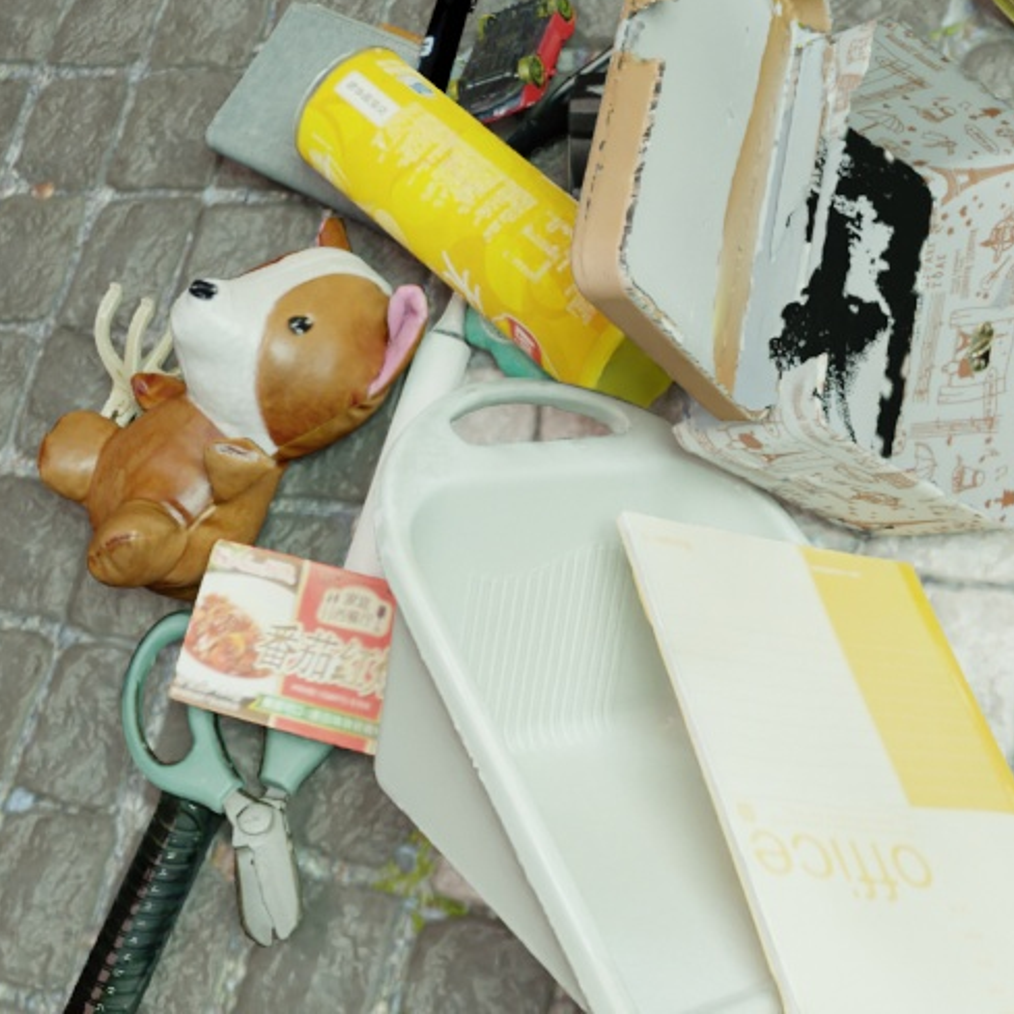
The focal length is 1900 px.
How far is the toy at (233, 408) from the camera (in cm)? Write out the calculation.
Edges: (369, 264), (86, 569)
Real size across the line of sight ≈ 20.0 cm
Apparent size = sqrt((369 - 86)^2 + (569 - 264)^2) = 416 px
Distance from the camera = focal length * real size / apparent size = 1900 * 20.0 / 416 = 91.3 cm
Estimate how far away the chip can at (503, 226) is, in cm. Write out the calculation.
Edges: (317, 81), (668, 386)
Real size across the line of sight ≈ 21.2 cm
Apparent size = sqrt((668 - 317)^2 + (386 - 81)^2) = 465 px
Distance from the camera = focal length * real size / apparent size = 1900 * 21.2 / 465 = 86.6 cm
